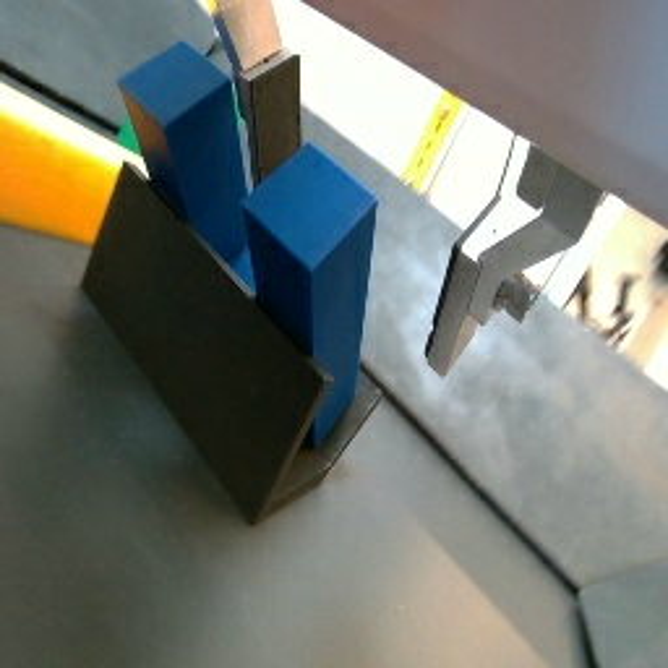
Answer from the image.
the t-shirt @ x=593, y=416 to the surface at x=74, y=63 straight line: T-shirt not found
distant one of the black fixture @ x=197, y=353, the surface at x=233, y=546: The black fixture @ x=197, y=353
